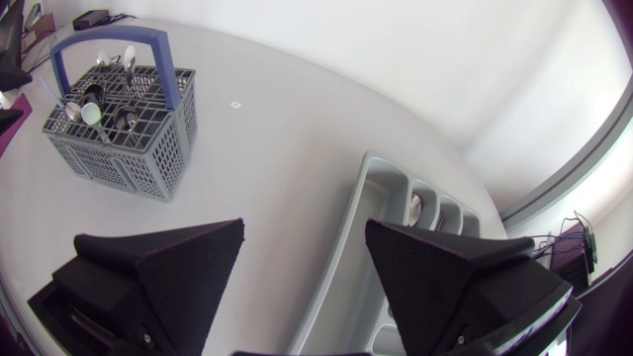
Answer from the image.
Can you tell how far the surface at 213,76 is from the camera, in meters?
0.438 m
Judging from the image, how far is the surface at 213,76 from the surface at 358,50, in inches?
14.4 in
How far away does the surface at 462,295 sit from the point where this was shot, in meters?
0.043 m
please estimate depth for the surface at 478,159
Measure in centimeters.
61.9 cm
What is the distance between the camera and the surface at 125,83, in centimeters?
20.5 cm
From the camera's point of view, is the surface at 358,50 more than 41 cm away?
yes
